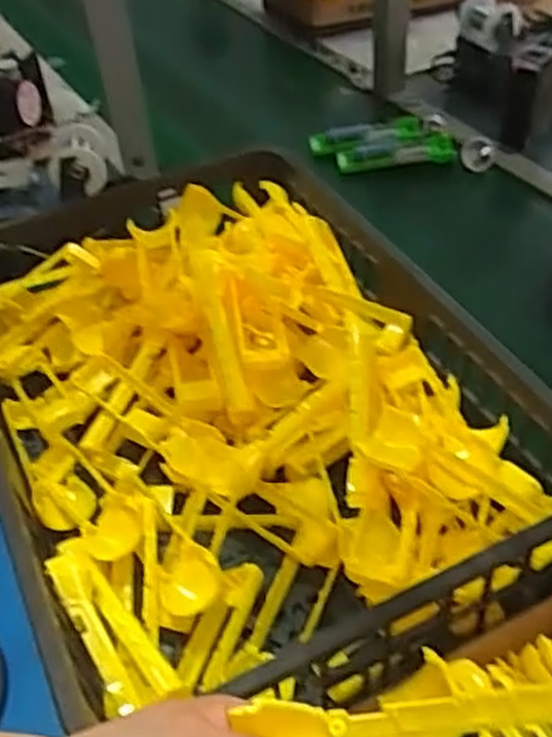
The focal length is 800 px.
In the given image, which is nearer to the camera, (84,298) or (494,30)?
(84,298)

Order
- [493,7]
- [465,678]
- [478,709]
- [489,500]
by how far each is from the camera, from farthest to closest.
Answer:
[493,7]
[489,500]
[465,678]
[478,709]

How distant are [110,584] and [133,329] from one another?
1.019 ft

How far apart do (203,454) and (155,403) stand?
90 mm

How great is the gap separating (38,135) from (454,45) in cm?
71.5

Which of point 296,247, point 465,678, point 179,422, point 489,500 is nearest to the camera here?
point 465,678

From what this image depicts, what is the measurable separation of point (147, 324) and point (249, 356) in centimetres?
13.1

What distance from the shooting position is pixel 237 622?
629mm

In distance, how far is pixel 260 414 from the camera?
73.4 cm

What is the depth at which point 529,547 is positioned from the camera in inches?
21.10

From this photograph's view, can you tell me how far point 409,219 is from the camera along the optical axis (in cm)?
117.9

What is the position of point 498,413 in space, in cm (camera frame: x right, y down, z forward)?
(18.8, 3.8, 67.1)

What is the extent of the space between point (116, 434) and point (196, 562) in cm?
17.2

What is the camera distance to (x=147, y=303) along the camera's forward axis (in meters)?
0.825

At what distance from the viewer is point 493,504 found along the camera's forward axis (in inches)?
24.24

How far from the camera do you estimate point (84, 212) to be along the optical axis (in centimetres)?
93.0

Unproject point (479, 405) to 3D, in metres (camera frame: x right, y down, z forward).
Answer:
(0.179, 0.033, 0.696)

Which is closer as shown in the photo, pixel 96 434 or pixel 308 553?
pixel 308 553

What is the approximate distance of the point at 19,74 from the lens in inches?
51.06

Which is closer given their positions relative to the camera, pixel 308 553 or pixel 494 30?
pixel 308 553

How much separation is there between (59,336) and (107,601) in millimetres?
362

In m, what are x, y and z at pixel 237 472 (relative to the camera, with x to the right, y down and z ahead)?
(-0.032, 0.089, 0.679)

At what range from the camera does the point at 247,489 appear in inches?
26.69
